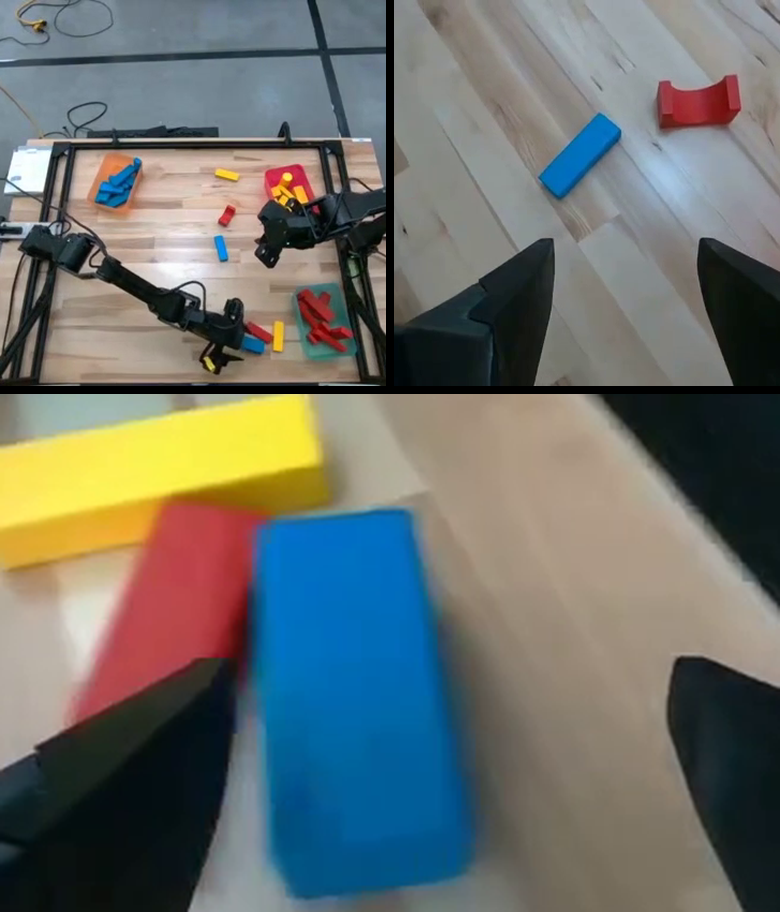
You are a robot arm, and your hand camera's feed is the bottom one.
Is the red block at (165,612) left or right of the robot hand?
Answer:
left
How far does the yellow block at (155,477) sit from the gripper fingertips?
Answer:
about 9.3 cm
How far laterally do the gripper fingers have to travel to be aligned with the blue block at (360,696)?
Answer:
left by 1.4 cm
